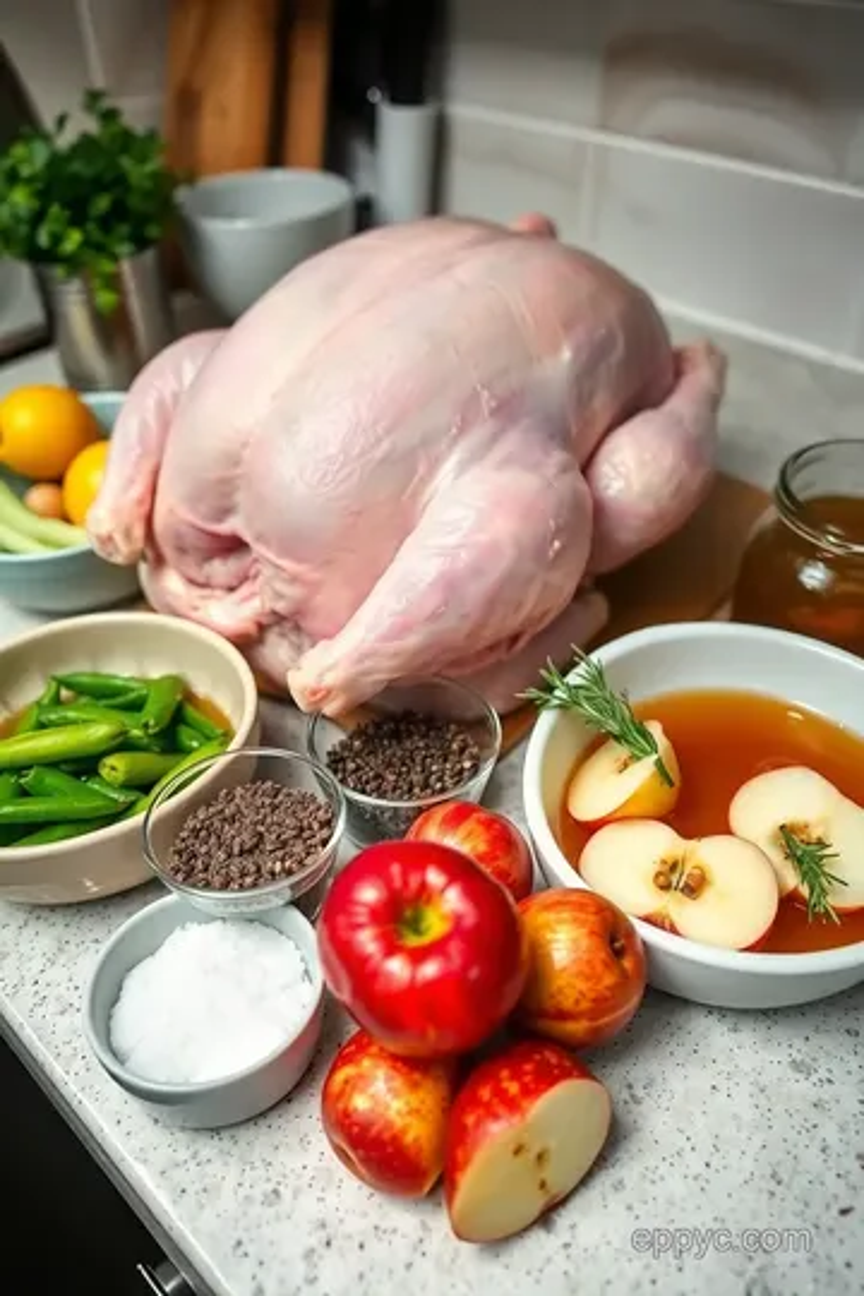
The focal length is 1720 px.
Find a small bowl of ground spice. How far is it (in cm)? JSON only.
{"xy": [248, 834], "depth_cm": 69.1}
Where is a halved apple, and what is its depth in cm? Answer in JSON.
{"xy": [685, 882], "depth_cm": 66.8}
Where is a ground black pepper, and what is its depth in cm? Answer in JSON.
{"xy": [250, 836], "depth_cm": 69.0}
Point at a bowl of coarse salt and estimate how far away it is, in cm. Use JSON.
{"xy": [207, 1011], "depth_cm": 64.3}
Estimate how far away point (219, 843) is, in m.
0.689
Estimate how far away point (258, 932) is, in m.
0.675
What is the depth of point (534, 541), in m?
0.721
